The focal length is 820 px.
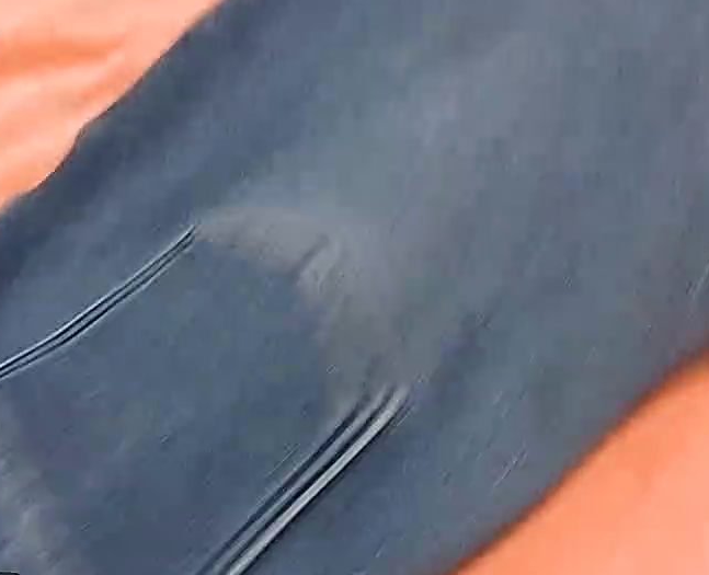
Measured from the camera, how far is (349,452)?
24.2cm

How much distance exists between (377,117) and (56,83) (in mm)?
203

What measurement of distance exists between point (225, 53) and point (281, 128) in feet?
0.176

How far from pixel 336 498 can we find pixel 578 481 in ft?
0.249

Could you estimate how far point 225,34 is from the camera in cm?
35.0

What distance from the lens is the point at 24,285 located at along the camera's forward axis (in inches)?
11.91

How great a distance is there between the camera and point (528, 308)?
25.1cm

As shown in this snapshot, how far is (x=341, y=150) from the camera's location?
30.6cm

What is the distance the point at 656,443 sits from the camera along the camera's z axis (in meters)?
0.241

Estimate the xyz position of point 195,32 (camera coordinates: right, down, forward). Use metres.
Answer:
(-0.067, -0.116, 0.350)

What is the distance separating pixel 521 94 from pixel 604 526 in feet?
0.507

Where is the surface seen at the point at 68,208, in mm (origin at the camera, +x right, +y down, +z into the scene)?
(-114, -34, 315)

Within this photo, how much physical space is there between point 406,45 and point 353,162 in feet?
0.212

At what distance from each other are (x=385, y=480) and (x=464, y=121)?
135 millimetres

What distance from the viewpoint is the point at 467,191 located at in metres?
0.277

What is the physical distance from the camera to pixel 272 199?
30.1 cm

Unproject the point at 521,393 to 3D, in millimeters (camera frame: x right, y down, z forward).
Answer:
(51, 31, 243)

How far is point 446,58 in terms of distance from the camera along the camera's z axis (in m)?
0.318
